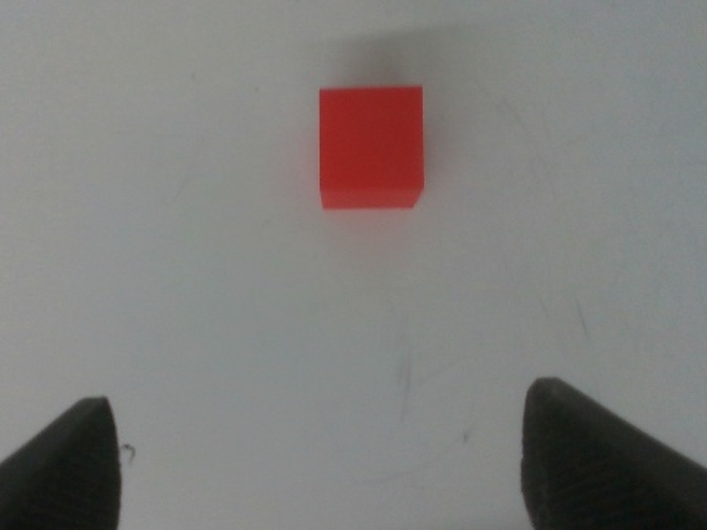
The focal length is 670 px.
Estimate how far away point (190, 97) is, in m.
0.36
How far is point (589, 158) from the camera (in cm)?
34.5
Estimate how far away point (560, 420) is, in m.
0.10
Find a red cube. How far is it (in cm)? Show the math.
Location: (370, 146)
Opposite edges: (318, 148), (422, 146)
Span in the image = sqrt((422 - 318)**2 + (148 - 146)**2) = 104 px
Actual span ~ 4.7 cm
Depth = focal length * actual span / span in the image = 670 * 4.7 / 104 = 30.3 cm
